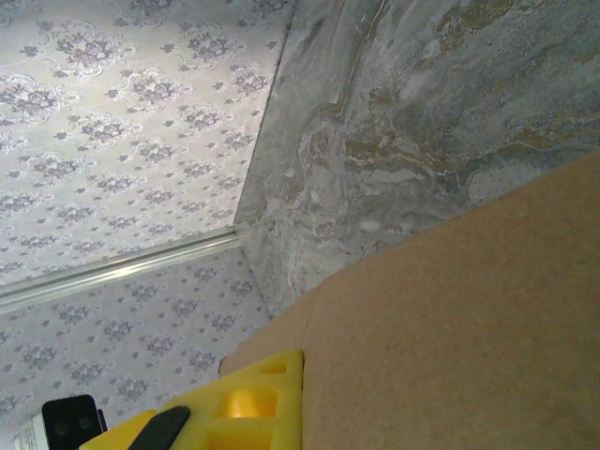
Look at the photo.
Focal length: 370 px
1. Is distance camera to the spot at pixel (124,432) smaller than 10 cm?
No.
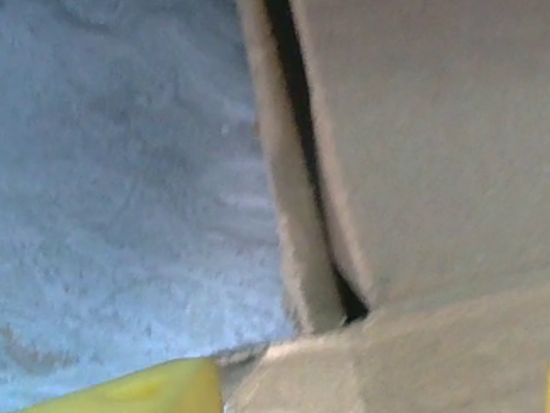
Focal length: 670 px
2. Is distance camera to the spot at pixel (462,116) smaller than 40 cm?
Yes.
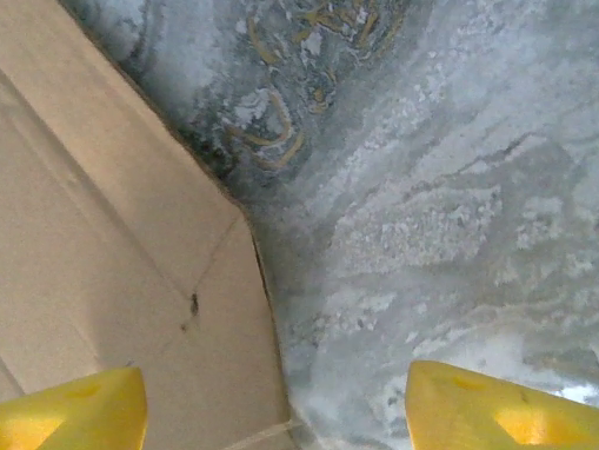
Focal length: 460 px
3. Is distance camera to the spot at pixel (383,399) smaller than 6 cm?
No.
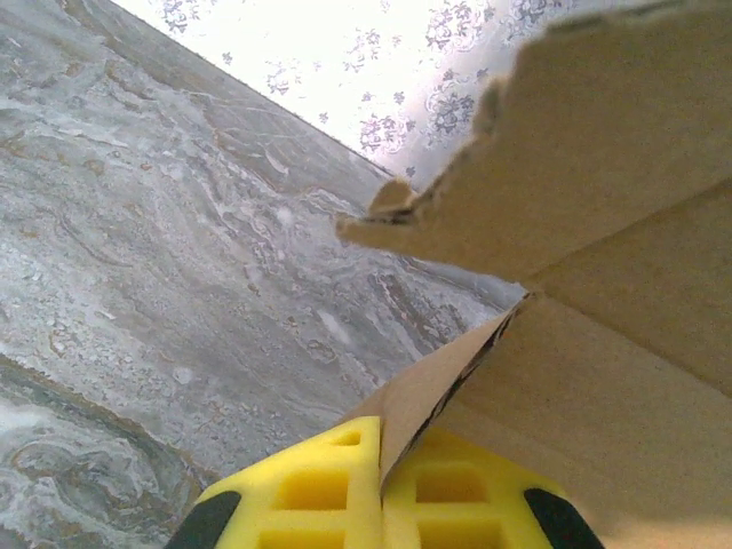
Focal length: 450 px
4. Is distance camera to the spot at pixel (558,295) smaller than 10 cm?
Yes.
